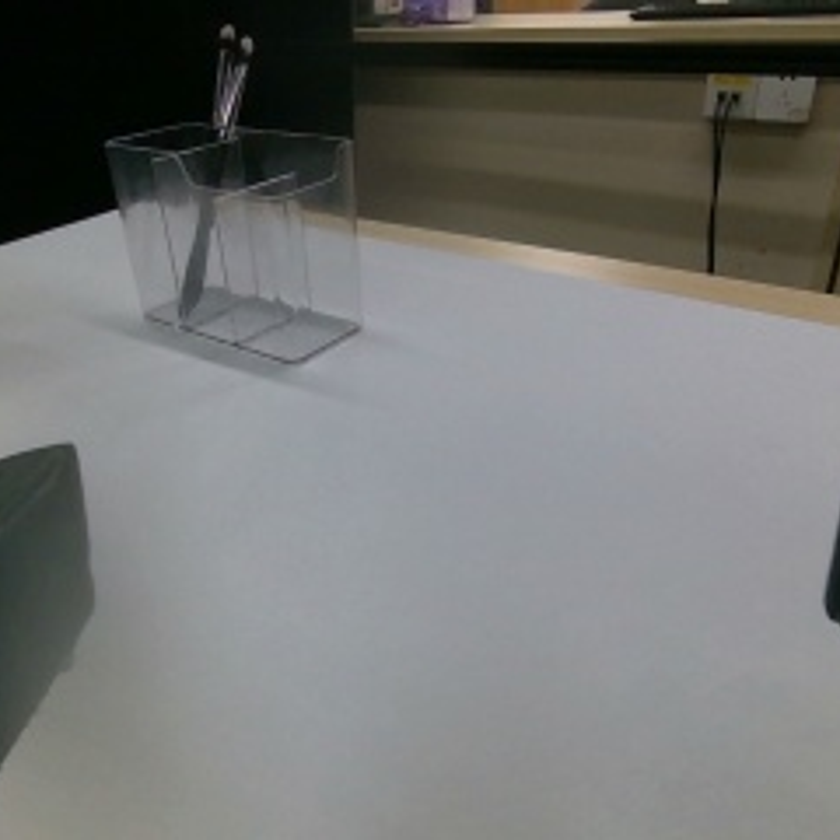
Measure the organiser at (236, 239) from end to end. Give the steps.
True size ≈ 11.7 cm
Opposite edges: (232, 134), (232, 344)
Apparent size = 344 - 134 = 210 px
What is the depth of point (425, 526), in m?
0.27
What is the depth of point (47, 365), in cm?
39.9
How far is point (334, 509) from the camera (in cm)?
28.1
